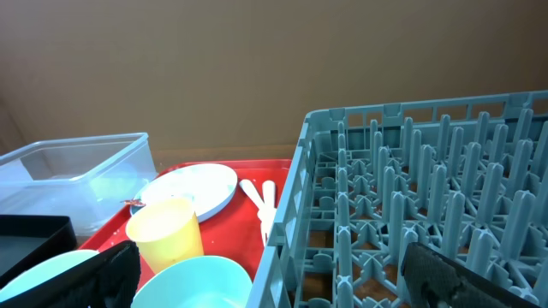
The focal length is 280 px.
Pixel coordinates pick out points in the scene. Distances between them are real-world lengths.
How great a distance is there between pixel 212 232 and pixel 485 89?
55.8 centimetres

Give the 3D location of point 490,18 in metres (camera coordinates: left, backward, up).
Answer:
(-0.377, -0.474, 0.233)

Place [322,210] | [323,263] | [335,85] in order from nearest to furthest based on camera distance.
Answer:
1. [323,263]
2. [322,210]
3. [335,85]

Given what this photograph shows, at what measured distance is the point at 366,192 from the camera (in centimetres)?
41.3

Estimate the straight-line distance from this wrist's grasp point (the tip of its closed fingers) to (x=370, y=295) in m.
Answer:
0.230

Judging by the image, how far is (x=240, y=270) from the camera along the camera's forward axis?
0.278 meters

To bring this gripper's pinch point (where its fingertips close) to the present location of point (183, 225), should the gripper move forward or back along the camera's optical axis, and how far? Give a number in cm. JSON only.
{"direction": "forward", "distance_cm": 20.1}

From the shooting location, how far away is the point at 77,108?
76.2 centimetres

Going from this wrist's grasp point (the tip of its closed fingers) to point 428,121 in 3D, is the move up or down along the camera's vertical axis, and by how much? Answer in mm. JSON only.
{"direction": "up", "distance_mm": 90}

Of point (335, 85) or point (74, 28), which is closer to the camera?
point (335, 85)

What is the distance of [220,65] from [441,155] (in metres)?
0.471

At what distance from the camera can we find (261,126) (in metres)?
0.659

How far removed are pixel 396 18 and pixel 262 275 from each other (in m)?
0.515

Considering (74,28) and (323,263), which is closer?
(323,263)

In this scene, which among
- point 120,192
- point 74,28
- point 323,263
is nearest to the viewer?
point 323,263

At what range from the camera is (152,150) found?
2.501 feet

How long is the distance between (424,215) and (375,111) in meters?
0.202

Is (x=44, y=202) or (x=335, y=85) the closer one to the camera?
(x=44, y=202)

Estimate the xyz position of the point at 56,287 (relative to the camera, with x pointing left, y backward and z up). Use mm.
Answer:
(48, -61, -30)

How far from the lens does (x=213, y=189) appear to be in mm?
500

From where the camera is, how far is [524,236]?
0.259 meters

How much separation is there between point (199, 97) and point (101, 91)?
27.9 cm

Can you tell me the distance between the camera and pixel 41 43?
0.697 metres

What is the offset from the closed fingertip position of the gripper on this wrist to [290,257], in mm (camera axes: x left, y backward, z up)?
(-19, -171, -65)

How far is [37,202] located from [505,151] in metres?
0.738

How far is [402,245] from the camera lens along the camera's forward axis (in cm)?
29.5

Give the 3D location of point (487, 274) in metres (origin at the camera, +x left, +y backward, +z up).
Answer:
(-0.198, -0.251, -0.111)
